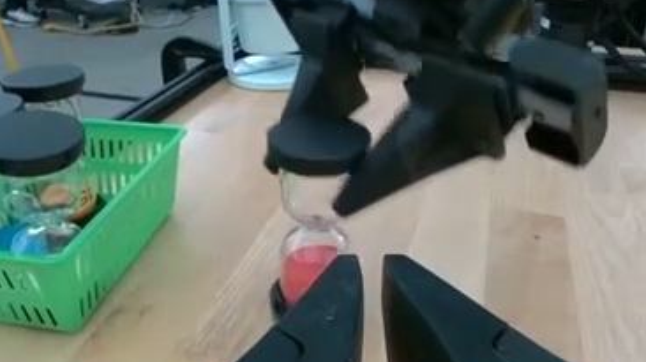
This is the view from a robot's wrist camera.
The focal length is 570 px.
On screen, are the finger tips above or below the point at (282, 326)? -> above
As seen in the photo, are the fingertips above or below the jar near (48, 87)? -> below
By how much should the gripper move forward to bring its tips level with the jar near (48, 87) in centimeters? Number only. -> 21.9
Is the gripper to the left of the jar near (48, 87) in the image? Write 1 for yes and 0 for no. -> 0
